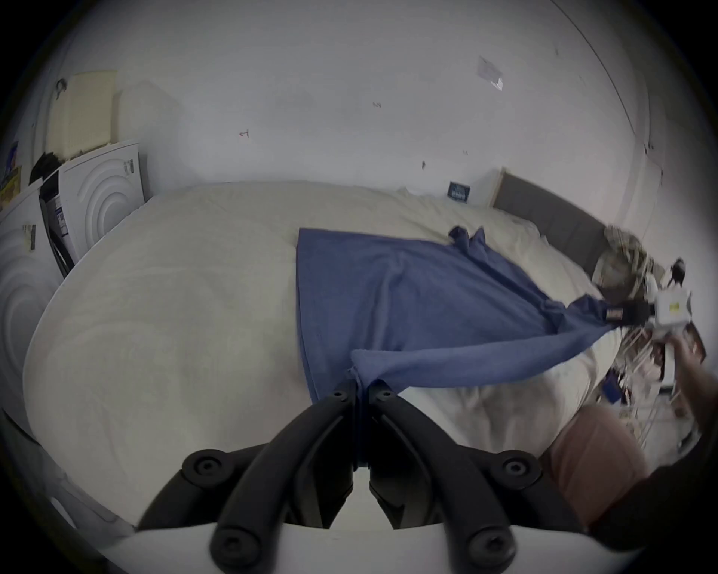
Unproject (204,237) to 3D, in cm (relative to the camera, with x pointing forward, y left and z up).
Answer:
(40.4, 36.1, 11.7)

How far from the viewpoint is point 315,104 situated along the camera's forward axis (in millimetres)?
768

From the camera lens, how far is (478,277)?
0.451m

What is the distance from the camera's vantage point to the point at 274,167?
0.928 meters

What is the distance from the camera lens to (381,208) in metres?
0.717

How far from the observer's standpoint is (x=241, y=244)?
0.402m

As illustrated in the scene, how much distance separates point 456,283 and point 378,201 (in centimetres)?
50.7

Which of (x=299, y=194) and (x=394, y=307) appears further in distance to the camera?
(x=299, y=194)

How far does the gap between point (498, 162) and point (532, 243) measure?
2.478 feet

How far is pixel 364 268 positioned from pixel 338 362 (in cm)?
20.2

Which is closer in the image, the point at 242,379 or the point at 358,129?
the point at 242,379

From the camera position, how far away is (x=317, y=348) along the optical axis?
0.253 m

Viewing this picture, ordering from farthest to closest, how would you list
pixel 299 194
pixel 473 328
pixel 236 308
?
pixel 299 194
pixel 473 328
pixel 236 308

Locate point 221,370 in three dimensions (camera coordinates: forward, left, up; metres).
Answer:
(0.203, 0.160, -0.097)

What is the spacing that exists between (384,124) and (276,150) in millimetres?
571

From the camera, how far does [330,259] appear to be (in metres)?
0.404

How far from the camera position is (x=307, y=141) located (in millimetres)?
887

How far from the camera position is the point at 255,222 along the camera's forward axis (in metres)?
0.485

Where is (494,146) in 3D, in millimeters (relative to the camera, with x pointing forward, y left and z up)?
(1029, -904, 944)

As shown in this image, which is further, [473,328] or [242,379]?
[473,328]

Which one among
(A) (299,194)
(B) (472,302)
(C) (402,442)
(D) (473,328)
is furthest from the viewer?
(A) (299,194)

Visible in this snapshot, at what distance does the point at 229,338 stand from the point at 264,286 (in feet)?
0.352

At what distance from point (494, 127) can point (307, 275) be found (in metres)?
1.519
